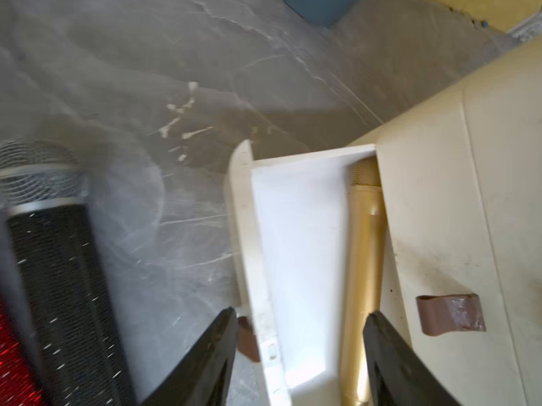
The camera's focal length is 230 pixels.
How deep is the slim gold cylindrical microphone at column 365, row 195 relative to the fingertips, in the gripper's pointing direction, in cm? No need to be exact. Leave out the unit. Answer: 14
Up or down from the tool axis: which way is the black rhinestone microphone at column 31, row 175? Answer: up
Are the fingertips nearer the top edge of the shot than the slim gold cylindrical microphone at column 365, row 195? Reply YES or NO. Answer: NO
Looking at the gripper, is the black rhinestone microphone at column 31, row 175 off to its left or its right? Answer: left
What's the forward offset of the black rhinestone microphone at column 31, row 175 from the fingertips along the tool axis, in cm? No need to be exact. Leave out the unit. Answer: 7
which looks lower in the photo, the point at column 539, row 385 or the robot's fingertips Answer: the point at column 539, row 385
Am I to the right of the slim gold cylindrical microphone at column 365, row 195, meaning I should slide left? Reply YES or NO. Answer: NO
